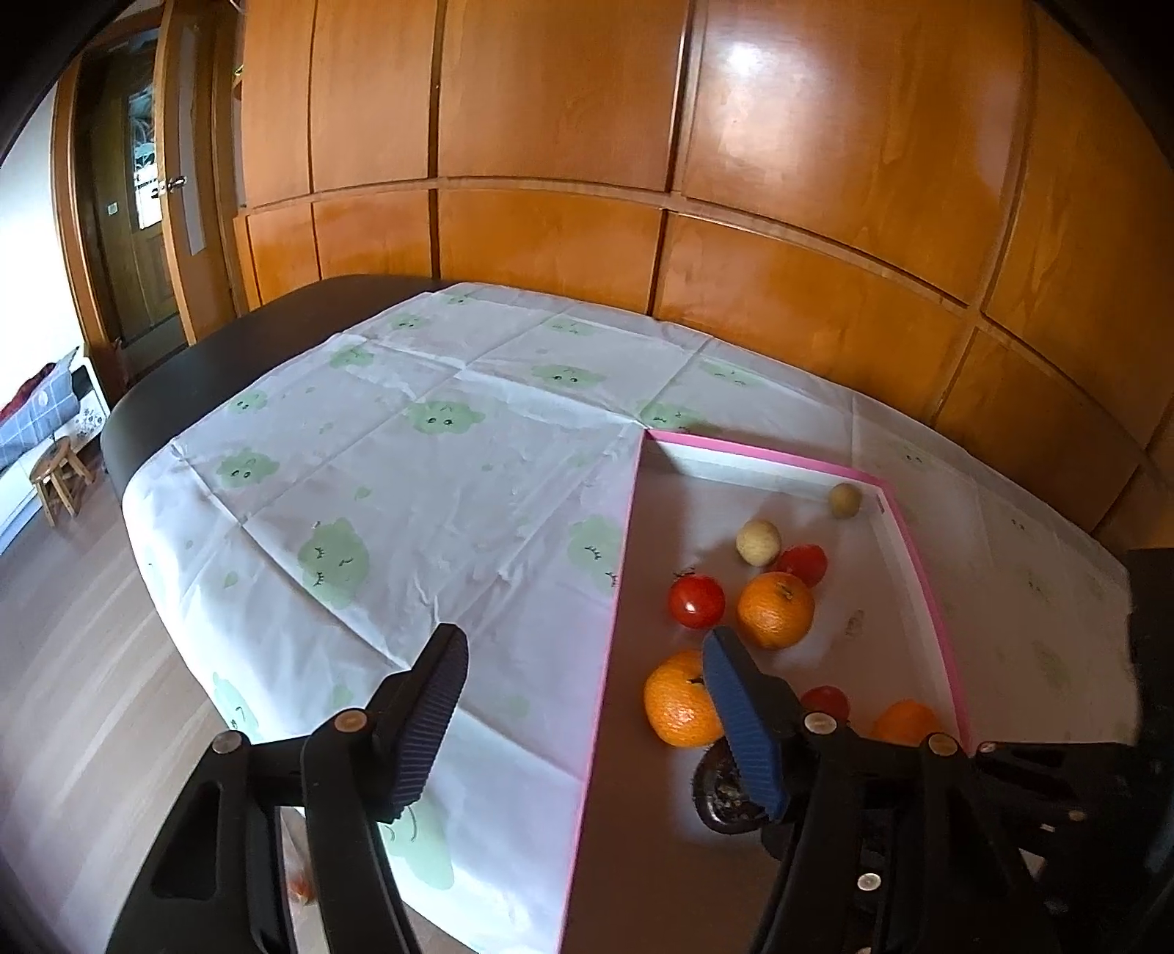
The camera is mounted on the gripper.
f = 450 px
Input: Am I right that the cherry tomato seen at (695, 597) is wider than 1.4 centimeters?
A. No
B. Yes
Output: B. Yes
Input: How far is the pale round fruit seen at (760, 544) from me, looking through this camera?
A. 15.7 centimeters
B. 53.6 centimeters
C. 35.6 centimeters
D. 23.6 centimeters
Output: D. 23.6 centimeters
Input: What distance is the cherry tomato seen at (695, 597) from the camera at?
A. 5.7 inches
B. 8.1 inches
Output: B. 8.1 inches
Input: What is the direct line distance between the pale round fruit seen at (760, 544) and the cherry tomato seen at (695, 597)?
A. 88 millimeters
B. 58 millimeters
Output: B. 58 millimeters
